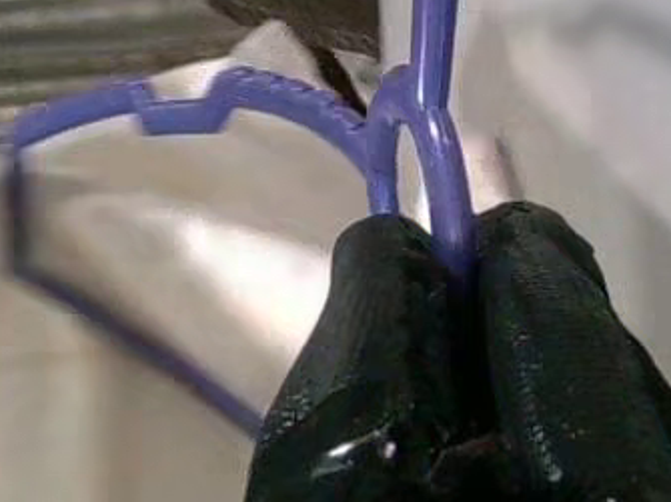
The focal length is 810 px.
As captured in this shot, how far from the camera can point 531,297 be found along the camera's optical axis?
0.245 ft

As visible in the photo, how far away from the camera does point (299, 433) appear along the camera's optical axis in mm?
68

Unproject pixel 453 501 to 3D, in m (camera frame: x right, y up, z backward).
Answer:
(0.009, -0.020, -0.064)

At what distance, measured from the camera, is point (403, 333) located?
0.238 ft

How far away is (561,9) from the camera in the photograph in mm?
239

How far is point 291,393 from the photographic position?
0.239 feet

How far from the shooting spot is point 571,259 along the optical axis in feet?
0.271

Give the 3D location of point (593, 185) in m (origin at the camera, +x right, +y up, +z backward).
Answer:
(0.076, 0.019, -0.232)

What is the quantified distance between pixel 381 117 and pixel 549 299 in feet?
0.180

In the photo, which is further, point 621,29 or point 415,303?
point 621,29

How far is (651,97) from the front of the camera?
0.622 feet

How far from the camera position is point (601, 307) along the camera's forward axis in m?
0.075

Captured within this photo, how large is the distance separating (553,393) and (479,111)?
290 mm

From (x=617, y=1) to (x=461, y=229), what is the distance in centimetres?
14.1
